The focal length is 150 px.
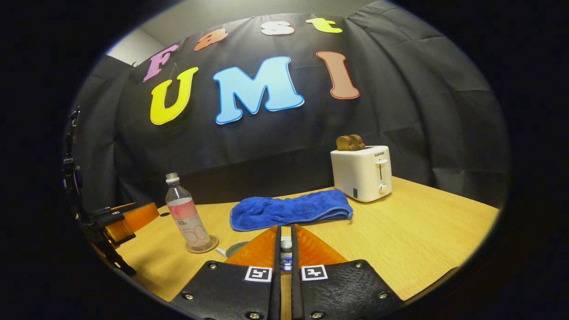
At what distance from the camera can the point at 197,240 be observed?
0.213 m

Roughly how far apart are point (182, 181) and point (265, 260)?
0.633 m

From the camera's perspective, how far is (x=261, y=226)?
325 mm

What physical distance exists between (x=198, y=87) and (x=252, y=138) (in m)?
0.393

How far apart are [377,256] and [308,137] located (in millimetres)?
483

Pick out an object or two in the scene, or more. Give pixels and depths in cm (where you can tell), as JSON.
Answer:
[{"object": "open white teapot", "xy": [232, 249]}, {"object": "light wood table", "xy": [429, 233]}, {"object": "bottle", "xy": [185, 214], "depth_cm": 21.0}, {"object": "white toaster", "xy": [362, 173], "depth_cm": 33.9}, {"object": "coaster", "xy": [212, 246], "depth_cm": 23.7}, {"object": "folded blue towel", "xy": [290, 209], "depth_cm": 36.1}]

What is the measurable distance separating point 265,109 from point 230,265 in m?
0.559

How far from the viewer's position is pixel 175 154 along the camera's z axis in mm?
524

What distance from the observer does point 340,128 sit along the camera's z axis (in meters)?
0.561

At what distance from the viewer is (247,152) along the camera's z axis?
0.542 meters

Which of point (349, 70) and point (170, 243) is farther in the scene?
point (349, 70)

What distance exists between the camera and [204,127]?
0.529m

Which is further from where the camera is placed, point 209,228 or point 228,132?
point 228,132

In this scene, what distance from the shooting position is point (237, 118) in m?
0.534

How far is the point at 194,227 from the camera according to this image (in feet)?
0.706

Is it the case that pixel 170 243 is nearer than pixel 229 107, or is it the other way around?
pixel 170 243

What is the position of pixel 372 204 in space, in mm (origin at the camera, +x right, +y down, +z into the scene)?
(224, 128, 323)

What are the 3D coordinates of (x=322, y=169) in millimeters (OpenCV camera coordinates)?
(144, 40, 559)
